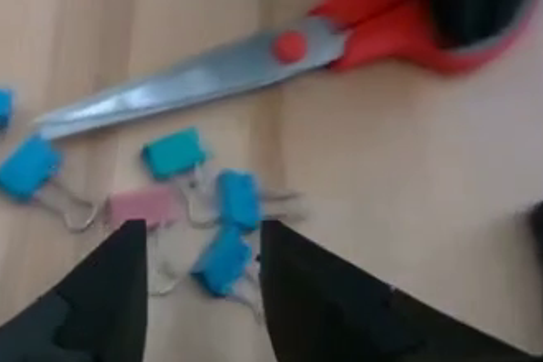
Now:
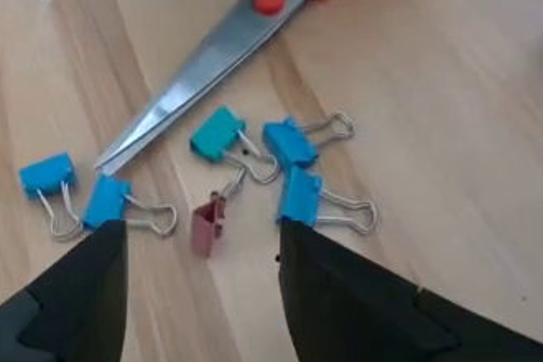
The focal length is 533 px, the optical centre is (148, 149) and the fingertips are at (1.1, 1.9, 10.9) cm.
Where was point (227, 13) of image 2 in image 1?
[239, 40]
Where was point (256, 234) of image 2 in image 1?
[163, 275]
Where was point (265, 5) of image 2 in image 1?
[281, 50]
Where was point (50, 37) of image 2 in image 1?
out of view
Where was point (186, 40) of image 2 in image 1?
[188, 42]
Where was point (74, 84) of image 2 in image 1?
[54, 25]
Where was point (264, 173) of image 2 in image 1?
[200, 216]
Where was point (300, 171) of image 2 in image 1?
[236, 234]
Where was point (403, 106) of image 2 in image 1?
[361, 215]
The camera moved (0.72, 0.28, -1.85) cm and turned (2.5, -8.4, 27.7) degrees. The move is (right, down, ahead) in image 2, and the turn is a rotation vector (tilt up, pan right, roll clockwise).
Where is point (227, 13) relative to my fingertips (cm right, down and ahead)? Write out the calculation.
Same point in image 1: (239, 40)
Lens distortion: small
With the camera's turn undone = (239, 40) rotated by (-2.5, 8.4, -27.7) degrees = (260, 11)
Parallax in x = 260 - 227 = 33 px
Pixels from centre = 260 - 148 = 112 px
Depth = (focal length × move right - pixels from centre × move ahead) / parallax = (533 × 0.72 - 112 × (-1.85)) / 33 = (383.76 - (-207.2)) / 33 = 590.96 / 33 = 17.9 cm
Right of the camera = (x - centre x) × depth / focal length = (227 - 148) × 17.9 / 533 = 2.7 cm
Down from the camera = (y - centre y) × depth / focal length = (13 - 149) × 17.9 / 533 = -4.6 cm
From the fingertips = (right, down, depth) - fingertips = (2.7, -4.6, 17.9) - (1.1, 1.9, 10.9) = (1.6, -6.5, 7.0) cm
Would the fingertips close on that exact spot? no
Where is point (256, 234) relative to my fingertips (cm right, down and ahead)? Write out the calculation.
Same point in image 1: (163, 275)
Lens distortion: small
With the camera's turn undone = (163, 275) rotated by (-2.5, 8.4, -27.7) degrees = (305, 261)
Parallax in x = 305 - 256 = 49 px
Pixels from centre = 305 - 148 = 157 px
Depth = (focal length × move right - pixels from centre × move ahead) / parallax = (533 × 0.72 - 157 × (-1.85)) / 49 = (383.76 - (-290.45)) / 49 = 674.21 / 49 = 13.8 cm
Right of the camera = (x - centre x) × depth / focal length = (256 - 148) × 13.8 / 533 = 2.8 cm
Down from the camera = (y - centre y) × depth / focal length = (234 - 149) × 13.8 / 533 = 2.2 cm
From the fingertips = (right, down, depth) - fingertips = (2.8, 2.2, 13.8) - (1.1, 1.9, 10.9) = (1.7, 0.3, 2.9) cm
Would the fingertips close on that exact spot? no
